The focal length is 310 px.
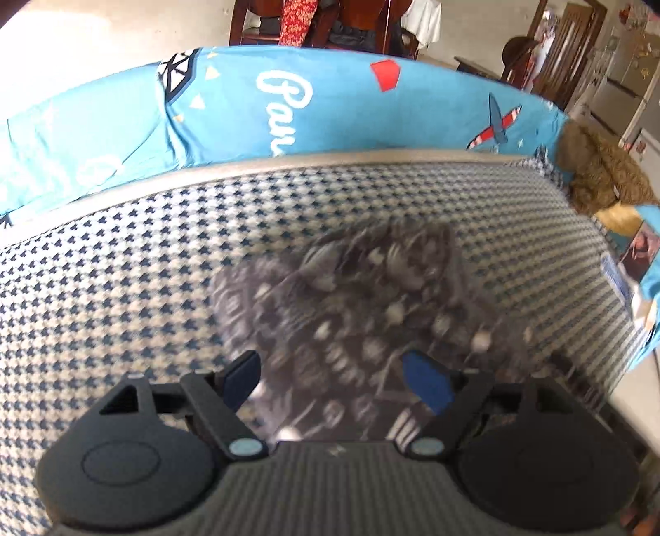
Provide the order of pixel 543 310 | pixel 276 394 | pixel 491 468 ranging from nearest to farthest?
pixel 491 468
pixel 276 394
pixel 543 310

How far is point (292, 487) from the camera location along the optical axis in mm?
49

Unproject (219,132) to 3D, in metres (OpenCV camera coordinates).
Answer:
(-0.169, -0.218, 0.381)

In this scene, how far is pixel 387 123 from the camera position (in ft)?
1.55

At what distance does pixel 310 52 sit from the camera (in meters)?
0.37

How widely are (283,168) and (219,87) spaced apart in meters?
0.16

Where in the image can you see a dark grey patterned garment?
(363, 312)

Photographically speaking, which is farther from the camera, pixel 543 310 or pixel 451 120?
pixel 451 120

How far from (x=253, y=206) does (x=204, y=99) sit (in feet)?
0.58

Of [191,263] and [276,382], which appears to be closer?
[276,382]

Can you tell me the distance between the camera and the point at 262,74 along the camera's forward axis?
353 mm

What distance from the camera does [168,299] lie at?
298 mm

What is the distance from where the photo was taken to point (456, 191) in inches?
19.06

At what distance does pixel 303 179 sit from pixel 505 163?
1.618 ft

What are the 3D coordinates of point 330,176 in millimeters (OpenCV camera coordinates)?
(-9, -162, 442)

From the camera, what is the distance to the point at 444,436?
61 millimetres

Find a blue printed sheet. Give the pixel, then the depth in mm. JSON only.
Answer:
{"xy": [289, 102], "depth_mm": 394}

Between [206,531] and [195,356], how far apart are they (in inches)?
10.53

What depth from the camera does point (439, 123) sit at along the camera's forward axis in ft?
1.67
